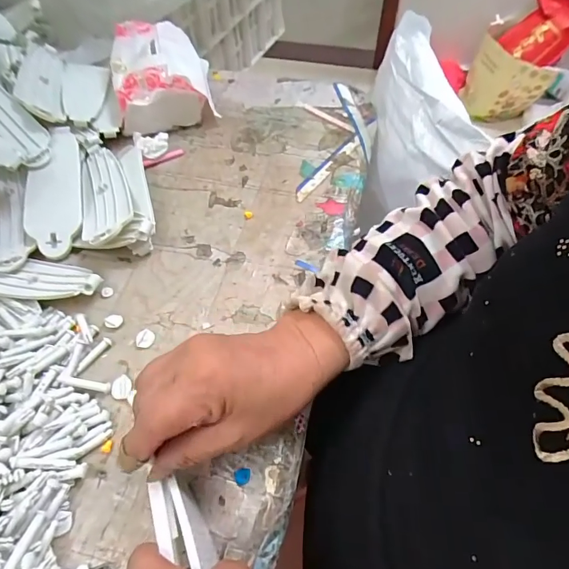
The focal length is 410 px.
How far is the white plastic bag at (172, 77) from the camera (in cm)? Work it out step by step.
Edges: (141, 21), (165, 131)
Real size ≈ 13.7 cm
Size in the image = sqrt((165 - 141)^2 + (131 - 21)^2) = 113 px
Depth = focal length * real size / size in the image = 410 * 13.7 / 113 = 49.7 cm
